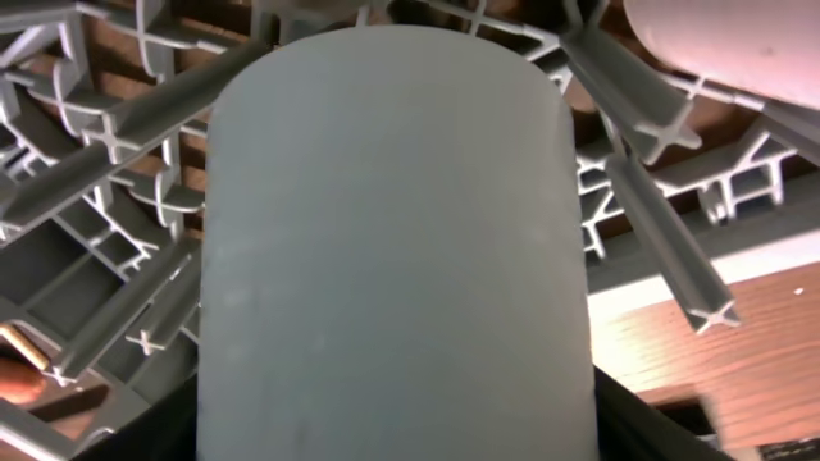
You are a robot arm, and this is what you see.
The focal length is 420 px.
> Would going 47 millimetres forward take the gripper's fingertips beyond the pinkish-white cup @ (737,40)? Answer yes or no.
yes
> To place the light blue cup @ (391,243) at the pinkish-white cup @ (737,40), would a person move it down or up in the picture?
up
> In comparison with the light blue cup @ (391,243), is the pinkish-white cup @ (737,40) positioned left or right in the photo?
right
